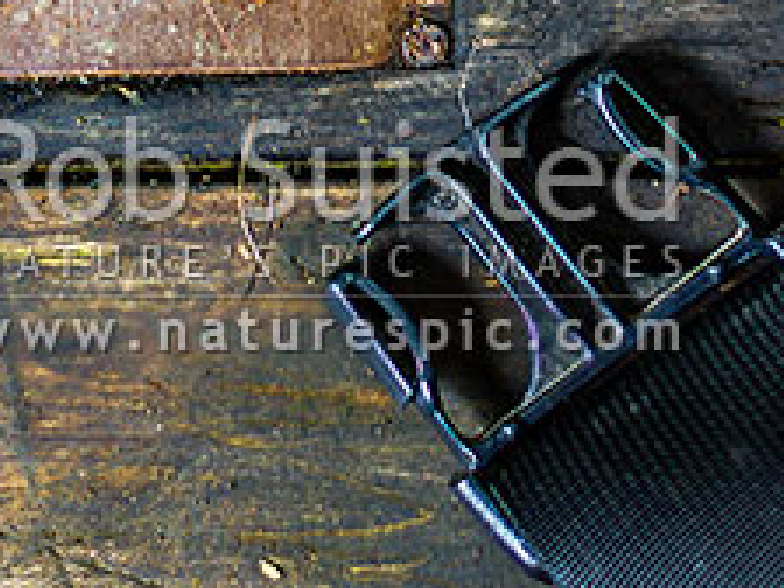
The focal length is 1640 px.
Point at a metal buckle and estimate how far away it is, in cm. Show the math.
Location: (540, 271)
Edge pixels: (400, 404), (677, 134)
Apparent size = √((677 - 400)² + (404 - 134)²) = 387 px
True size ≈ 5.1 cm
Distance from the camera = focal length · true size / apparent size = 1640 · 5.1 / 387 = 21.6 cm
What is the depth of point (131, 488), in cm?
22.2
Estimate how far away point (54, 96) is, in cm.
22.1
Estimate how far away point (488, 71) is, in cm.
22.1
